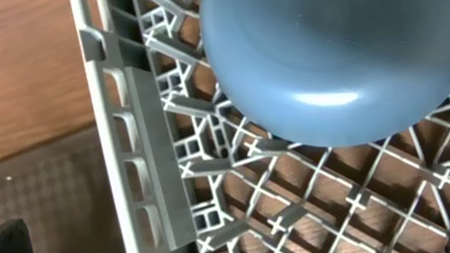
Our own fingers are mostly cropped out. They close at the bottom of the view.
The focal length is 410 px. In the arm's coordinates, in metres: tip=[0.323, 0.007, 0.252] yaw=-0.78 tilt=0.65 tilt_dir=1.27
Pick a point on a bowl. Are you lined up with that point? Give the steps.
Bowl: pixel (341, 13)
Spot straight below the gripper: (346, 188)
Offset right in the picture ≈ 0.010 m
Offset up in the picture ≈ 0.111 m
Picture right, in the arm's axes = (cos(yaw), sin(yaw)) = (cos(-0.78), sin(-0.78)) = (0.711, -0.703)
Picture up, in the arm's axes = (-sin(yaw), cos(yaw)) = (0.703, 0.711)
Move = offset right × picture right + offset up × picture up = 0.010 × (0.711, -0.703) + 0.111 × (0.703, 0.711) = (0.085, 0.072) m
Goal = tip + move = (0.323, 0.007) + (0.085, 0.072) = (0.408, 0.079) m
Length of the move = √(0.085² + 0.072²) = 0.111 m
Lined up (within 0.02 m)? 0.111 ≥ 0.02, so no
